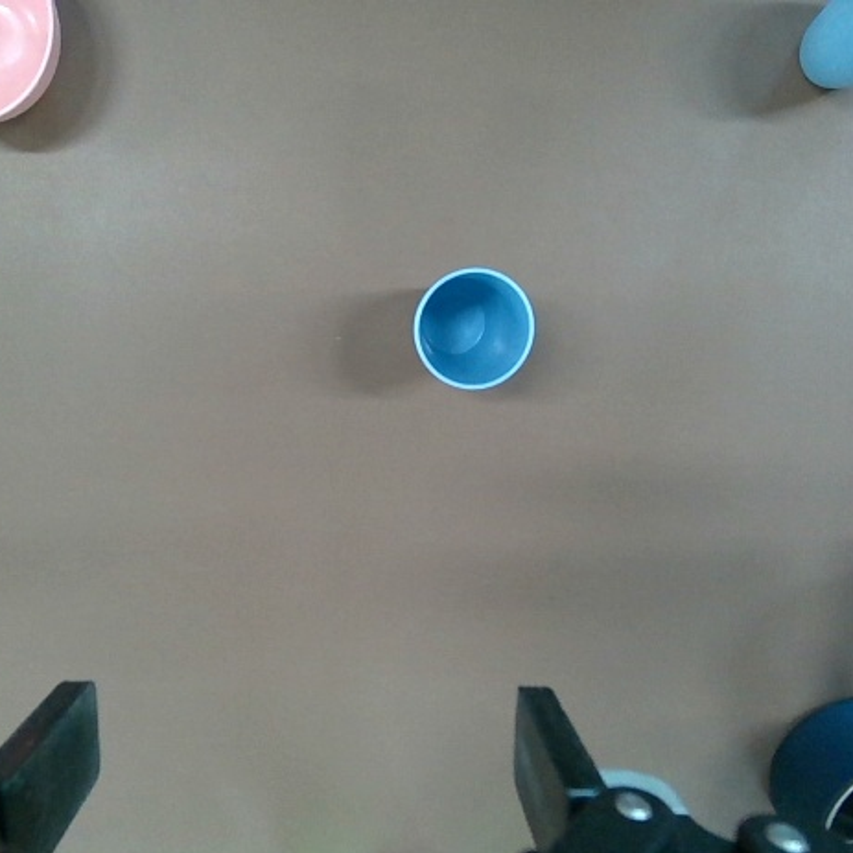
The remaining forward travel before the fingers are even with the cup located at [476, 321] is 40.9 centimetres.
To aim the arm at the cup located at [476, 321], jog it 10.5 centimetres to the right and 11.0 centimetres up.
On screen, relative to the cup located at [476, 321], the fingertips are lower.
